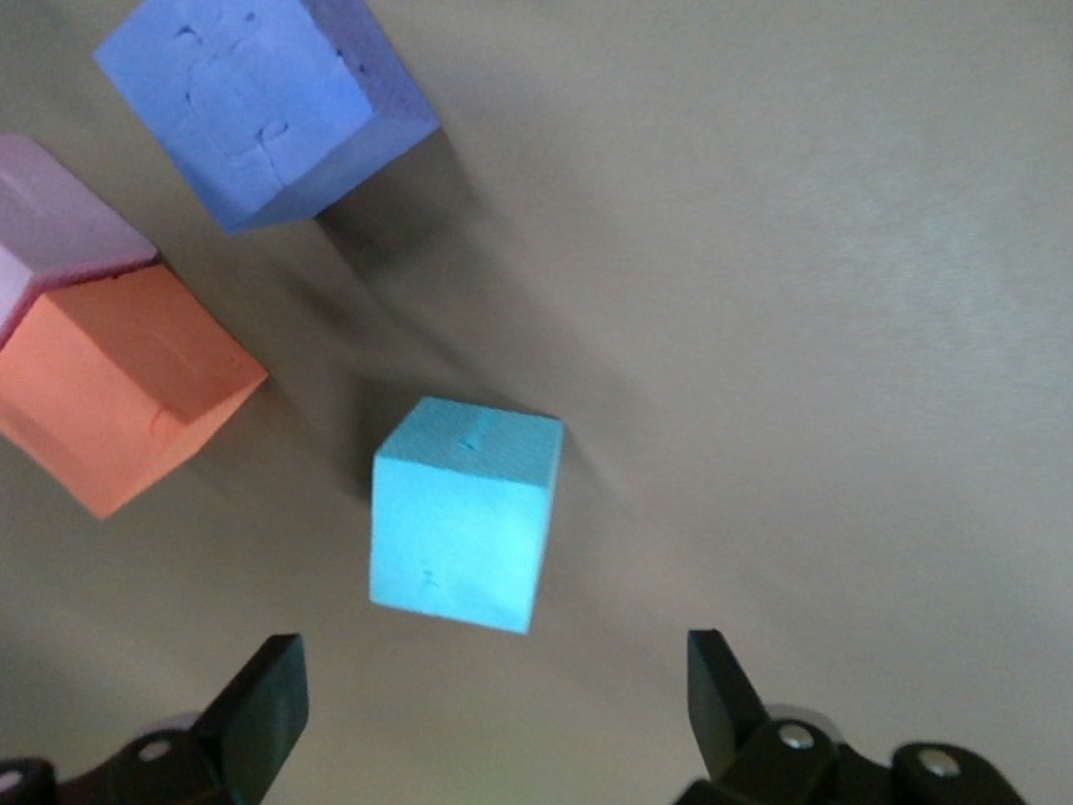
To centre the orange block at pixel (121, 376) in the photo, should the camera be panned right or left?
left
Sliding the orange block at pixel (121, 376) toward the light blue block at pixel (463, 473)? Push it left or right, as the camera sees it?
right
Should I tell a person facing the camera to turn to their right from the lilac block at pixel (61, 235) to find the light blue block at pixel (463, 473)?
no
